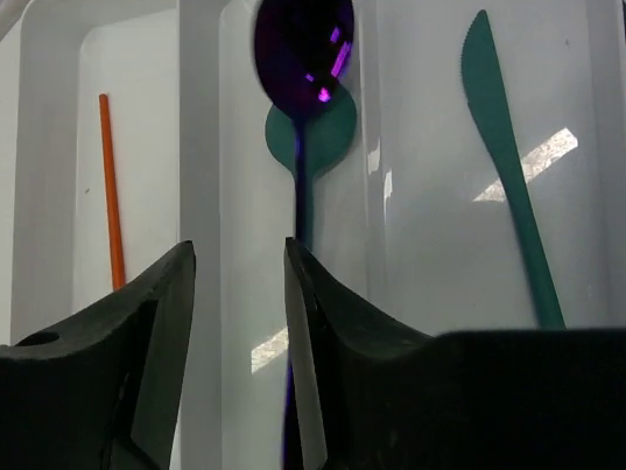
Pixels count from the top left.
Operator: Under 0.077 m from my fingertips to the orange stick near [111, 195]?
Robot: Nope
